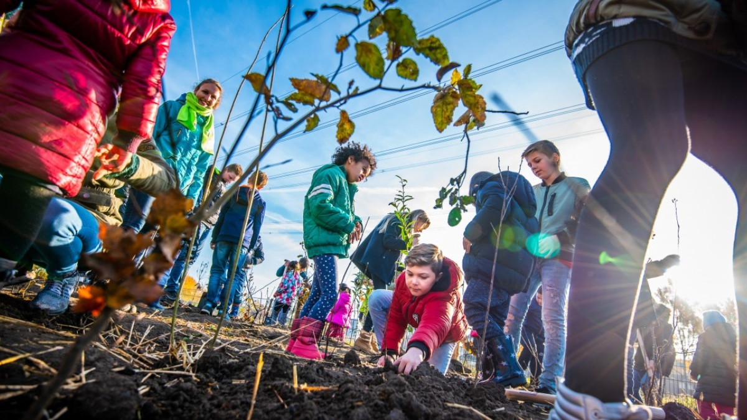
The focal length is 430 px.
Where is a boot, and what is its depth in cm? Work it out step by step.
Position in the image: (505, 361)
Endpoints: (495, 337), (515, 386)
Apparent size = √((515 - 495)² + (386 - 337)²) = 53 px
Actual size ≈ 25.5 cm
Depth = focal length × actual size / apparent size = 430 × 25.5 / 53 = 206.9 cm
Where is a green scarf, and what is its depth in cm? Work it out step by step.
Position in the image: (192, 120)
Endpoints: (187, 93), (213, 152)
Apparent size = √((213 - 187)² + (152 - 93)²) = 64 px
Actual size ≈ 42.0 cm
Depth = focal length × actual size / apparent size = 430 × 42.0 / 64 = 282.2 cm
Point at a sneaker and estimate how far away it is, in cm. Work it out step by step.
Position in the image: (55, 294)
Endpoints: (38, 309), (77, 272)
Apparent size = √((77 - 38)² + (309 - 272)²) = 54 px
Actual size ≈ 20.7 cm
Depth = focal length × actual size / apparent size = 430 × 20.7 / 54 = 164.8 cm
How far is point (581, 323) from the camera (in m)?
0.945
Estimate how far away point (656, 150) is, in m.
0.956
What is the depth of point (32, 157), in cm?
110.4
